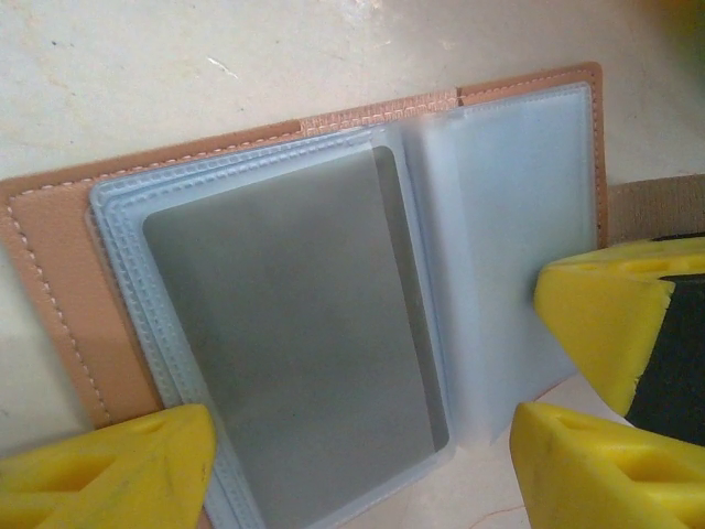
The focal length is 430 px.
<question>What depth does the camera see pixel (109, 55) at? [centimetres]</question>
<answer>Depth: 7.9 cm.</answer>
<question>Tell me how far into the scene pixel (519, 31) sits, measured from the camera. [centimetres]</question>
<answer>Estimated at 12.2 cm.</answer>
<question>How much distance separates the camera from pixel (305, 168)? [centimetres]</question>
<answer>Depth: 9.5 cm.</answer>
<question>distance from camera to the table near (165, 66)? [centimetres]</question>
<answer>8.4 cm or so.</answer>
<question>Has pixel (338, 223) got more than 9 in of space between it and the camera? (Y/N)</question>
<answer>N</answer>
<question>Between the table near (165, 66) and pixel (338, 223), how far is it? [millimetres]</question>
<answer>Just about 47 mm.</answer>
